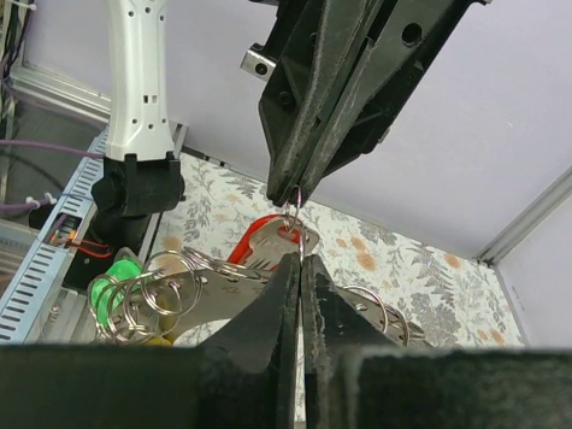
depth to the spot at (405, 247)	91 cm.
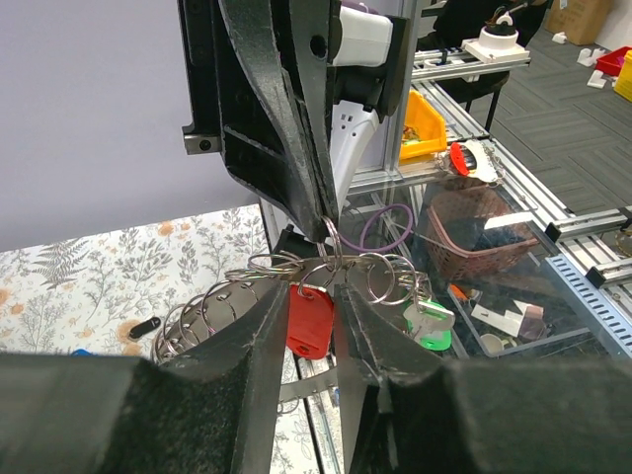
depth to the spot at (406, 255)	69 cm.
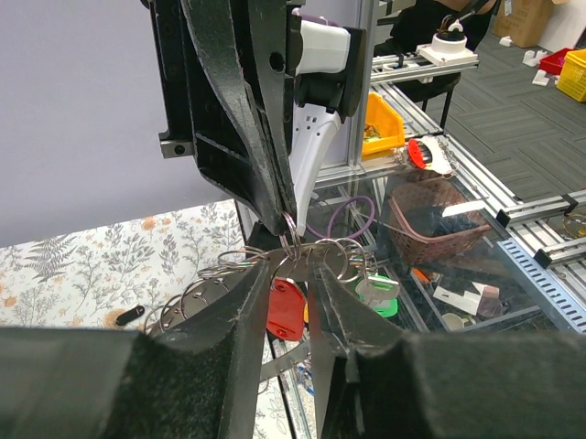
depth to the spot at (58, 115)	63 cm.
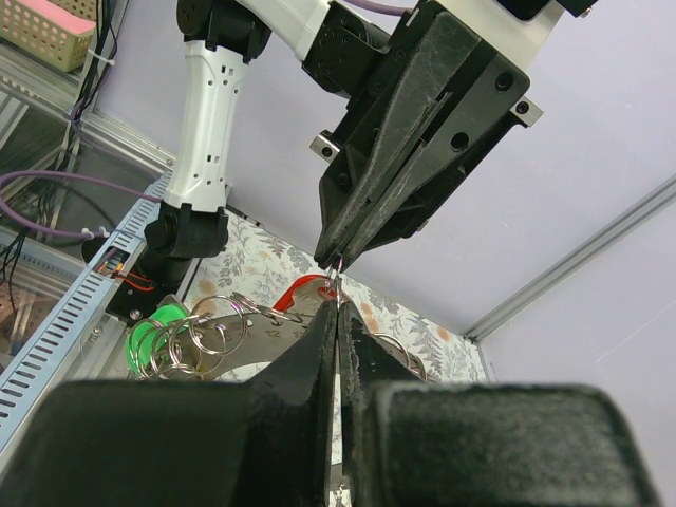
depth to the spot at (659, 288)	76 cm.
